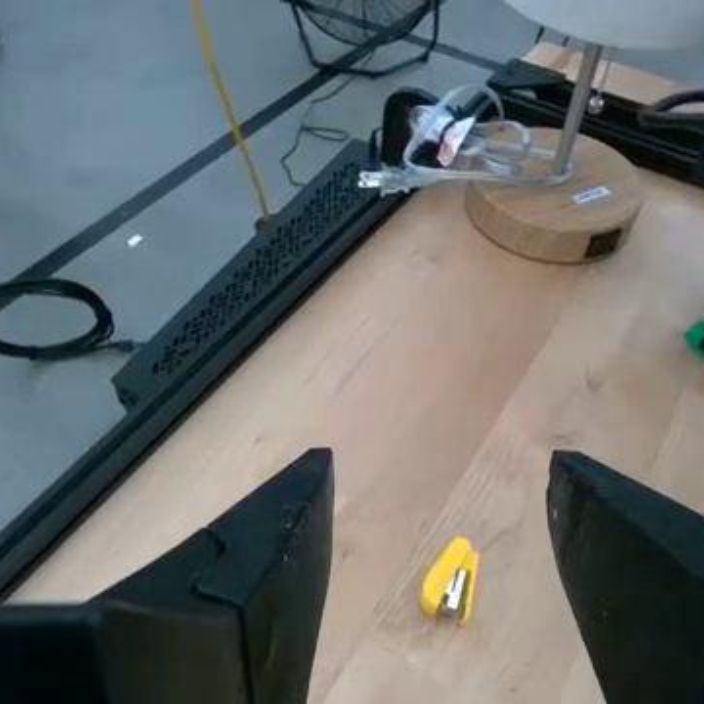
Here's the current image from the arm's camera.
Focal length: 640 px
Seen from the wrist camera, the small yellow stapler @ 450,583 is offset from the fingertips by 0.025 meters to the right.
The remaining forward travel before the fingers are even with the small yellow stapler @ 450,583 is 0.161 meters.
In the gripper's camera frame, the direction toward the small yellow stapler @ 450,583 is down.
